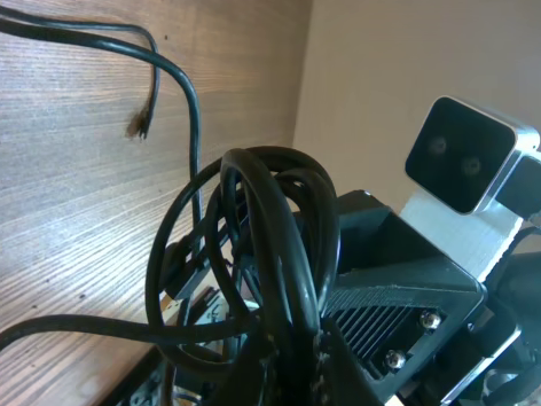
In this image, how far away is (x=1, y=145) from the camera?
27.2cm

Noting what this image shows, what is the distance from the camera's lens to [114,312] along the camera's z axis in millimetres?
435

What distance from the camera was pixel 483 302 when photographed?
0.152 meters

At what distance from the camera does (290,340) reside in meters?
0.084

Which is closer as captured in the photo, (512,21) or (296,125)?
(512,21)

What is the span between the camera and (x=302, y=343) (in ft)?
0.276

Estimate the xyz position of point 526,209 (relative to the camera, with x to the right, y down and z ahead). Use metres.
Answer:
(0.108, 0.003, 0.149)

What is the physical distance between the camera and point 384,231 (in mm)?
173

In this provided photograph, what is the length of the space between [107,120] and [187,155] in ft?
0.486

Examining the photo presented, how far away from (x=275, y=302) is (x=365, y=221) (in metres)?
0.091

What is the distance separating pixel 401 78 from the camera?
0.793 m

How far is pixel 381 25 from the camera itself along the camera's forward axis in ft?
2.547

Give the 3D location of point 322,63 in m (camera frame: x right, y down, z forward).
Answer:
(0.121, -0.319, 0.846)

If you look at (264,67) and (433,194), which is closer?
(433,194)

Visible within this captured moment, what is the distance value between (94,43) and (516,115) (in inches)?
30.82

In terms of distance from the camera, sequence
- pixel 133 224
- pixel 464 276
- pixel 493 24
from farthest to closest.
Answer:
pixel 493 24, pixel 133 224, pixel 464 276

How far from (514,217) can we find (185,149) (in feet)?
1.321

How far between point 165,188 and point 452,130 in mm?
376

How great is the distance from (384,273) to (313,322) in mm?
50

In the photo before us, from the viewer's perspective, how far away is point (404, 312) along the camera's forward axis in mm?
138

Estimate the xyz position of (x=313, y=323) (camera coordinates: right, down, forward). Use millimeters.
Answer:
(10, 28, 85)

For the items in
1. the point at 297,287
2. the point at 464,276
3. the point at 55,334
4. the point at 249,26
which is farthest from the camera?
the point at 249,26
